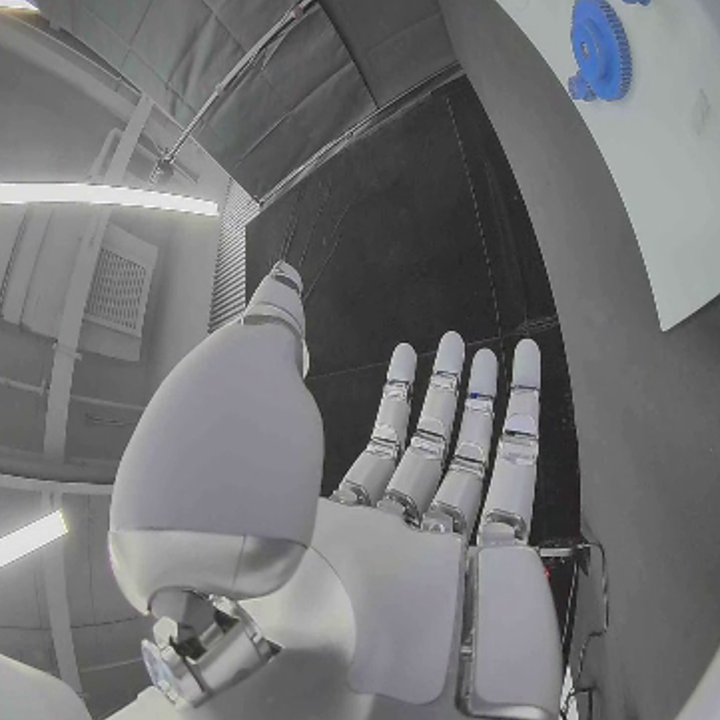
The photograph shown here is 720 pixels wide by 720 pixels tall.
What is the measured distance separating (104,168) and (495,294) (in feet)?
9.775

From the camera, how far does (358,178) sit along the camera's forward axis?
1008mm

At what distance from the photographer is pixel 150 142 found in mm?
1935

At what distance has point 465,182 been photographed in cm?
79.4

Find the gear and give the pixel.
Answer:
(603,46)

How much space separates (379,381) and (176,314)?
208.9 centimetres

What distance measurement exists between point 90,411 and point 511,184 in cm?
257.4

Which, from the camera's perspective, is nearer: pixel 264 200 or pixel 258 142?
pixel 258 142

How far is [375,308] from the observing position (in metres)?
0.920

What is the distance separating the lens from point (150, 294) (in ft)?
6.158

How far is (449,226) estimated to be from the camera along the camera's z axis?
32.16 inches

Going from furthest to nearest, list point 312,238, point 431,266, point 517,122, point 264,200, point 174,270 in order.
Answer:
point 174,270 > point 264,200 > point 312,238 > point 431,266 > point 517,122

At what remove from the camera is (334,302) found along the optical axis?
100.3 centimetres

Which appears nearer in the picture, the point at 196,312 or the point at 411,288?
the point at 411,288

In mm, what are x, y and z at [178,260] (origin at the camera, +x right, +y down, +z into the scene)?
(-1703, -760, 2151)

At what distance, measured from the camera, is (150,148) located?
6.368 ft

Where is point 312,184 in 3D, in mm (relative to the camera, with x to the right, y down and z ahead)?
(-204, -640, 1131)

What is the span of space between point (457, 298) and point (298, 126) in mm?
1001
